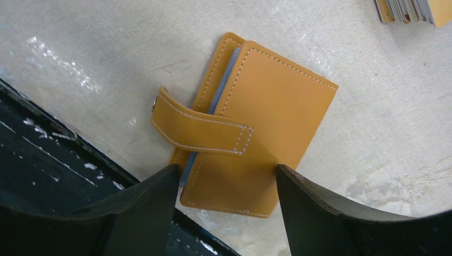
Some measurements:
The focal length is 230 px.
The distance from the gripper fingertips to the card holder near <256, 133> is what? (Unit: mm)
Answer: 32
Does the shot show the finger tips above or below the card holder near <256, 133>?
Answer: below
